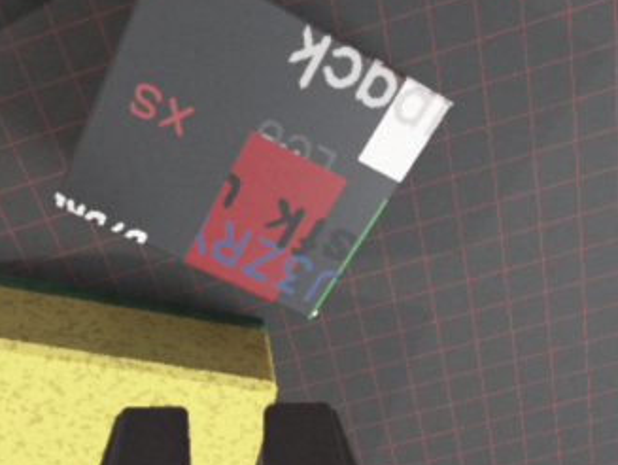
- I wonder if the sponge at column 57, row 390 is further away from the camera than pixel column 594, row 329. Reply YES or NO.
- NO.
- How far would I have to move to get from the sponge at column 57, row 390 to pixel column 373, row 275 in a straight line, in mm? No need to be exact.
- 88 millimeters.
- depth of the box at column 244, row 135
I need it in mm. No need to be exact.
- 131 millimeters.
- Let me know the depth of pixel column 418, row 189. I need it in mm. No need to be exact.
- 175 millimeters.
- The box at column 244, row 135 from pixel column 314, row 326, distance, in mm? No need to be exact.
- 73 millimeters.
